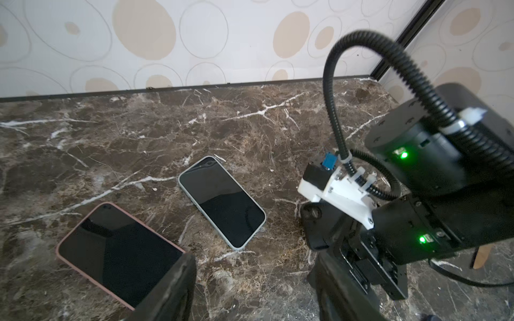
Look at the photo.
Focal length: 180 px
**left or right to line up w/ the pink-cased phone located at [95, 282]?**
Left

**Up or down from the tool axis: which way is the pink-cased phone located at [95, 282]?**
Down

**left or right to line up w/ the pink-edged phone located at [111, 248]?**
Left

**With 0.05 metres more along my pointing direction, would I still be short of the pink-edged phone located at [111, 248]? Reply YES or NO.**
YES

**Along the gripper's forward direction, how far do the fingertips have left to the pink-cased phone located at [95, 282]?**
Around 0.070 metres

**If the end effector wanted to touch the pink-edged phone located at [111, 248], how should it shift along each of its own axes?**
Left 0.182 metres / down 0.110 metres / forward 0.100 metres

